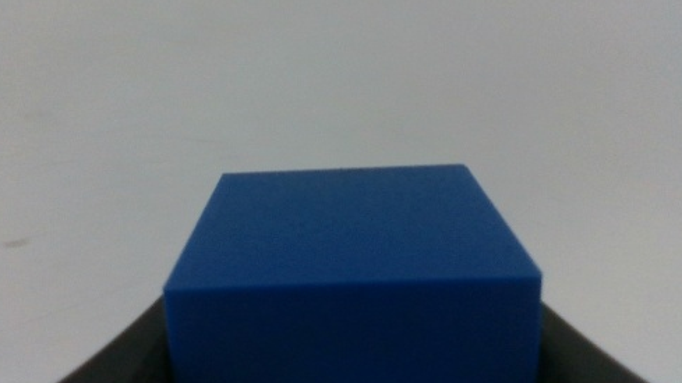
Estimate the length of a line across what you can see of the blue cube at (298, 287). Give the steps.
Physical span ≈ 5.6 cm
Edge pixels: (165, 287), (540, 287)
Span in the image = 540 − 165 = 375 px
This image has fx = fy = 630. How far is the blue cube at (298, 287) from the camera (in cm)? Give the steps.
Distance = focal length × physical span / span in the image = 630 × 5.6 / 375 = 9.4 cm
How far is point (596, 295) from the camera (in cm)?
29.2
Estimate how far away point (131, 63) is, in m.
0.288
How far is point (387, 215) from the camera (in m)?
0.118
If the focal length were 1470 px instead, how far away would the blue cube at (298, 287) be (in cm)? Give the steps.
Distance = focal length × physical span / span in the image = 1470 × 5.6 / 375 = 22.0 cm
